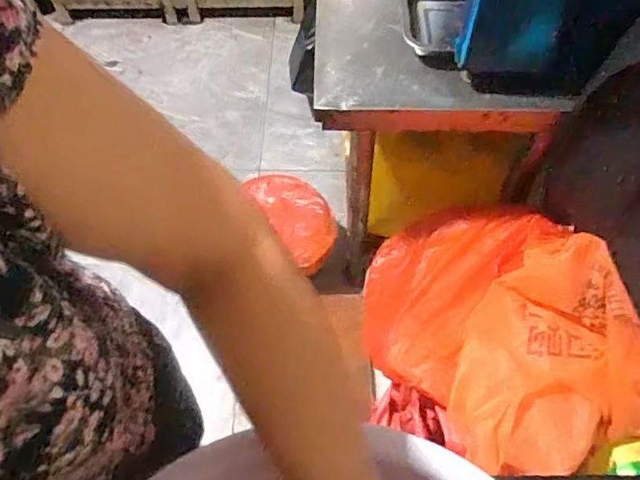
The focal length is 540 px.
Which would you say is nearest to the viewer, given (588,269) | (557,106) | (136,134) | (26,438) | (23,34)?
(23,34)

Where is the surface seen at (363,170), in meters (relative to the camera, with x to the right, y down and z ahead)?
(0.087, -0.140, 1.052)

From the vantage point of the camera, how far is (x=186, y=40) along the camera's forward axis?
2.12 m

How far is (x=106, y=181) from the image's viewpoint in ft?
0.98

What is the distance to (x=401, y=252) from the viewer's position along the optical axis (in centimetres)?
109.0

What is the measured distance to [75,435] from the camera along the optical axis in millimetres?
267

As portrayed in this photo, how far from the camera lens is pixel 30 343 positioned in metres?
0.23

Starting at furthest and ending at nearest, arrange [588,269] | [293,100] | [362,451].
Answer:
[293,100], [588,269], [362,451]

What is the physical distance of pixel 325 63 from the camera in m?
0.86

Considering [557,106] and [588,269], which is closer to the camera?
[557,106]

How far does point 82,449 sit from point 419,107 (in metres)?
0.66

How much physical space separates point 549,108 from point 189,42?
1706mm

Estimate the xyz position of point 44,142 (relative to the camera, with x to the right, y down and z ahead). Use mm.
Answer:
(-142, -51, 276)

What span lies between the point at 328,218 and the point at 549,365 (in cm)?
71.3

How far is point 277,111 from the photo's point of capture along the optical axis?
192.9 cm

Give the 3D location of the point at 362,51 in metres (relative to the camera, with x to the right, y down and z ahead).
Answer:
(0.074, -0.324, 0.888)

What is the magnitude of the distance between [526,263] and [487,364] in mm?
192

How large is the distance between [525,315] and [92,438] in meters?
0.77

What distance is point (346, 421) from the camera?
0.35 m

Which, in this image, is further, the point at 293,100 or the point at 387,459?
the point at 293,100

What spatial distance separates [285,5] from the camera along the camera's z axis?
2.13m

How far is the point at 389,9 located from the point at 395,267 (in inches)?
19.41

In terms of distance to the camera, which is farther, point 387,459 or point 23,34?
point 387,459
